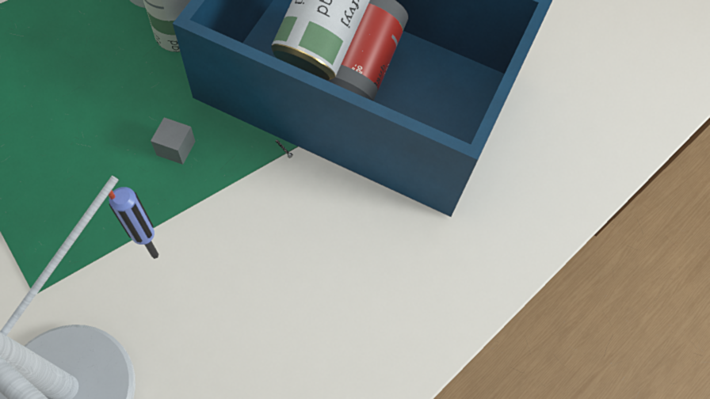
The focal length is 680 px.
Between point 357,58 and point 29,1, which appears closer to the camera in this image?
point 357,58

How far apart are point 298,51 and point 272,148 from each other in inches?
5.06

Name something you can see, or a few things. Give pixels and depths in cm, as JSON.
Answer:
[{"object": "screwdriver", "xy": [133, 218], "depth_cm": 47.3}, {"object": "block", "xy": [173, 141], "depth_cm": 66.4}]

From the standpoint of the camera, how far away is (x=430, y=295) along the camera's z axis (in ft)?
2.119

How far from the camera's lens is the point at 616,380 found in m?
1.382

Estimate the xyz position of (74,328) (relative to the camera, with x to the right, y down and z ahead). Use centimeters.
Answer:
(-24.8, 11.4, 59.8)

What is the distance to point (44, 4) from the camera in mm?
762

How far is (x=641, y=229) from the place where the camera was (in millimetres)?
1532

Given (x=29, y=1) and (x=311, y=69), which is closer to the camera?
(x=311, y=69)

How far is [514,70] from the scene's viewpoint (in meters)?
0.614

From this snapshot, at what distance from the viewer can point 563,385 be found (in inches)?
53.97

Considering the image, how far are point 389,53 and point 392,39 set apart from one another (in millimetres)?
14

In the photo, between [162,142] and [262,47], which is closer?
[162,142]

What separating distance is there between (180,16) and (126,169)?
16.7 centimetres

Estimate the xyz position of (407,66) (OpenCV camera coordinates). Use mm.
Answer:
(59, -148, 753)

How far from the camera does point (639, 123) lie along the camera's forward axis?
0.746 metres

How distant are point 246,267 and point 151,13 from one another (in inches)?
11.00

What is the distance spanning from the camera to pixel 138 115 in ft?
2.322
